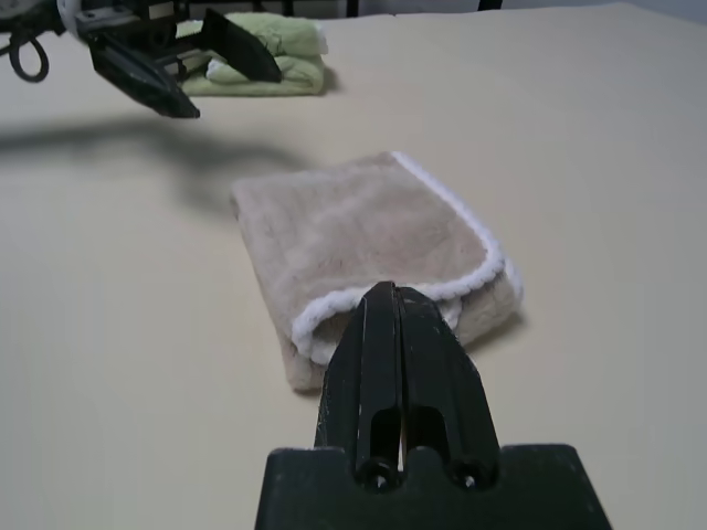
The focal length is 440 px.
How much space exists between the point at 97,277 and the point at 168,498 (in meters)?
0.140

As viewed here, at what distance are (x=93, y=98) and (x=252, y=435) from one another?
1.297ft

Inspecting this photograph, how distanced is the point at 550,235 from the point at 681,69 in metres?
0.556

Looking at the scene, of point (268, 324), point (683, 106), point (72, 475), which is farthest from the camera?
point (683, 106)

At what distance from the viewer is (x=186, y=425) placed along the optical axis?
0.189 metres

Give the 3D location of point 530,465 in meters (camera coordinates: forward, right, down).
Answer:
(0.063, 0.026, 0.029)

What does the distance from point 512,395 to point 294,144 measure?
272 mm

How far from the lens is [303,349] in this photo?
18.4 centimetres

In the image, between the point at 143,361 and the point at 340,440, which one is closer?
the point at 340,440

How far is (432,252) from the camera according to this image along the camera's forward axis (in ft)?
0.760

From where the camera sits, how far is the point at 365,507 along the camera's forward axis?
0.059 m

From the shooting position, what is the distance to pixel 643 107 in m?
0.519

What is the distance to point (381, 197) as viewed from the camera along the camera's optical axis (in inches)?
10.16

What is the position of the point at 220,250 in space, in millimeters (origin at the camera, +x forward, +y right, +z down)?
(275, -82, -11)

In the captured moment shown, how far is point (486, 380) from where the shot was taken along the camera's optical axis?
0.713ft

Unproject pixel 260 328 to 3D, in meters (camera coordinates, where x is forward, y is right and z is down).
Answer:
(0.231, -0.047, 0.032)

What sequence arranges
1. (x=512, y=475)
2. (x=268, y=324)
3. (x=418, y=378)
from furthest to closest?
(x=268, y=324)
(x=418, y=378)
(x=512, y=475)

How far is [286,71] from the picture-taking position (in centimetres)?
46.8

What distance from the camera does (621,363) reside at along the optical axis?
231 mm

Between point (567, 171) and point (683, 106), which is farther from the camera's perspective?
point (683, 106)

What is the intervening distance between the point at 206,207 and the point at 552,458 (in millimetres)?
285

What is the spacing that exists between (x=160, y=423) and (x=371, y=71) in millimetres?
479

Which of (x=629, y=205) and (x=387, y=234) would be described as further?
(x=629, y=205)
